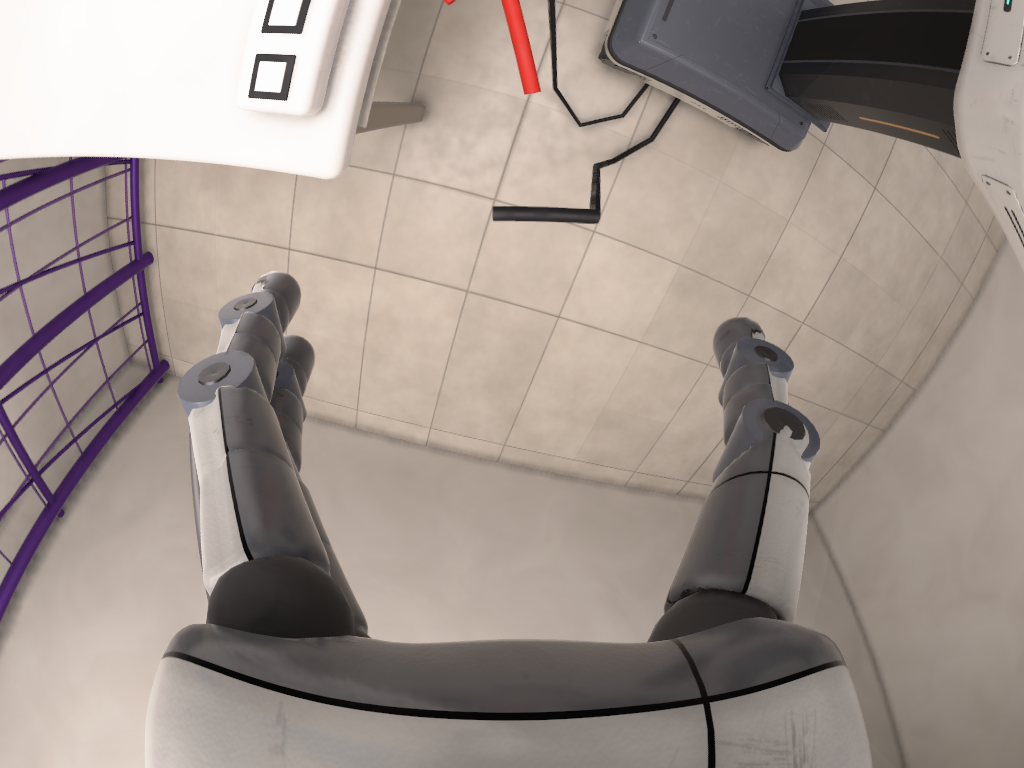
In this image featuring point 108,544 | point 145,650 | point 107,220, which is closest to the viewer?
point 145,650

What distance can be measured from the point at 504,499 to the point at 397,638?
690mm

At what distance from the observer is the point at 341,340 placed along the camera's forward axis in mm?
1387

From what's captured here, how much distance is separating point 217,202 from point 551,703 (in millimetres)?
1538

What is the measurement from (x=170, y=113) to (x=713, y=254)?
1368mm

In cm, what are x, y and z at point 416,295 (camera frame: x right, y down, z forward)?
(-30.0, -27.8, 129.3)

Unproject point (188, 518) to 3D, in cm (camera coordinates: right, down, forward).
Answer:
(-105.7, 44.0, 105.8)

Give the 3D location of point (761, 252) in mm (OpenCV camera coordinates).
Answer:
(818, -431, 1182)

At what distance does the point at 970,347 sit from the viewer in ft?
3.95

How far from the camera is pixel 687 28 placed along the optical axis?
0.62 metres

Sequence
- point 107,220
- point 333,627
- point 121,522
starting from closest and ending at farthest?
1. point 333,627
2. point 121,522
3. point 107,220

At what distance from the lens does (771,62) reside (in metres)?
0.64

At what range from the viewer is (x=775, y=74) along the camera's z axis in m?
0.64

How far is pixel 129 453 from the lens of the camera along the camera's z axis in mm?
1110

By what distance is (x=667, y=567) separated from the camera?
5.035 ft

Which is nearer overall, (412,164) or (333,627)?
(333,627)

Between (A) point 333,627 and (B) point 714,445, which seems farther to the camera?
(B) point 714,445

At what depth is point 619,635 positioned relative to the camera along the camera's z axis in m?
1.24

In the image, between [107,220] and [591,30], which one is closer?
[591,30]

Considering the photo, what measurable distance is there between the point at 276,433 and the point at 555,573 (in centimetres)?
149.1

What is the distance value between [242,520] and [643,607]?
1.62 m

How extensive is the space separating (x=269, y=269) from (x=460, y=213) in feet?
2.20

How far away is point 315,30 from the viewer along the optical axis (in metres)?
0.25
